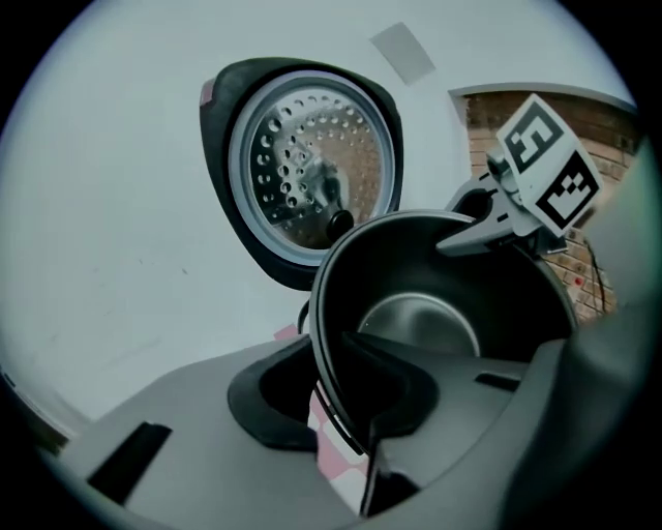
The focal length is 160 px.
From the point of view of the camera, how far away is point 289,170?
14.0 centimetres

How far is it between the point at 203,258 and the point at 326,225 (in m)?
0.255

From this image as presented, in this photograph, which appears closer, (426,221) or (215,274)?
(426,221)

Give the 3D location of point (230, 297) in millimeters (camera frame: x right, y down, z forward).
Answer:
(-220, 80, 307)

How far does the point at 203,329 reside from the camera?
28.6 cm

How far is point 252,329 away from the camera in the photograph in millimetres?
358

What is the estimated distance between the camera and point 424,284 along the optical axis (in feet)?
0.661

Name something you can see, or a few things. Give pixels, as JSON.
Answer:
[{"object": "pot", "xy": [507, 295]}]

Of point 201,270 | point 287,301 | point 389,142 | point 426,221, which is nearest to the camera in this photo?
point 426,221

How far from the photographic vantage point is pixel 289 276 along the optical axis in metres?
0.170

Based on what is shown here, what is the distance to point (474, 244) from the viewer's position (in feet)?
0.421

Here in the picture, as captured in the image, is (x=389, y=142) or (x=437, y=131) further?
(x=437, y=131)

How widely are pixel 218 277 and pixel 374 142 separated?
371 mm

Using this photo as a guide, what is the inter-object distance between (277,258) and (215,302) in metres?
0.254

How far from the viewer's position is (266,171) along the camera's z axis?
0.417 ft

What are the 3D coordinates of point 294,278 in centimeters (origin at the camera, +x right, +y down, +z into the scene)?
(-4.0, 2.0, 17.5)

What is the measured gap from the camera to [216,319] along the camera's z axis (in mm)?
300

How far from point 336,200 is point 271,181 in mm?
85
